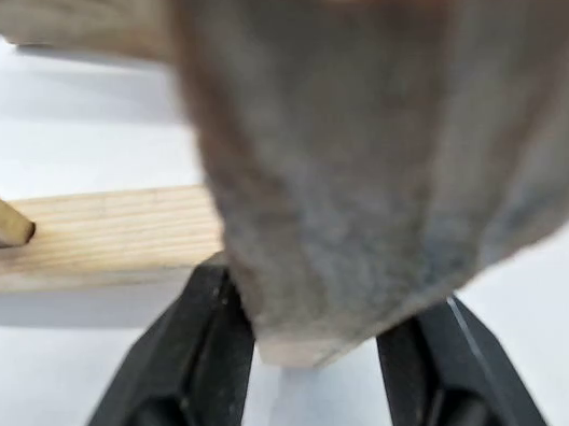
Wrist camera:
Of the point at (x=331, y=323) and the point at (x=384, y=153), nearest the camera position is the point at (x=384, y=153).
The estimated distance from the point at (x=293, y=327) to the point at (x=509, y=173) is 55 mm.
The straight-line distance between the point at (x=384, y=153) and the point at (x=331, y=323) is 43 mm.
The distance from the point at (x=235, y=161) to the point at (x=318, y=323) is 44 mm.
In this image, the depth of the point at (x=318, y=323) is roughly 71 mm.
The z-distance from the camera to the point at (x=336, y=72) is 37 mm.
